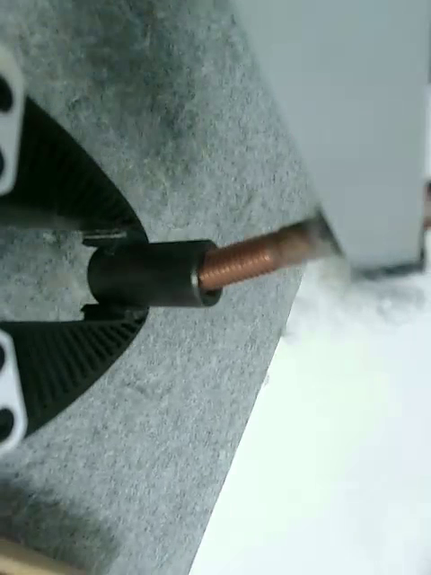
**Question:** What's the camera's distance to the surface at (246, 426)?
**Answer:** 447 millimeters

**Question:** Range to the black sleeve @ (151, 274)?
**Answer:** 113 millimeters

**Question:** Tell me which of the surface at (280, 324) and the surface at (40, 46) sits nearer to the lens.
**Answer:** The surface at (40, 46)

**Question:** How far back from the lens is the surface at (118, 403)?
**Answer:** 279 millimeters

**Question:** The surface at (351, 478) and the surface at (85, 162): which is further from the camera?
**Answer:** The surface at (351, 478)

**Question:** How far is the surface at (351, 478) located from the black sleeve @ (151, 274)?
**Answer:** 349 millimeters

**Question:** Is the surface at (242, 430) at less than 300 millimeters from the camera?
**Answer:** No

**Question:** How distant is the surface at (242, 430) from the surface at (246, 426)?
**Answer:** 8 millimeters

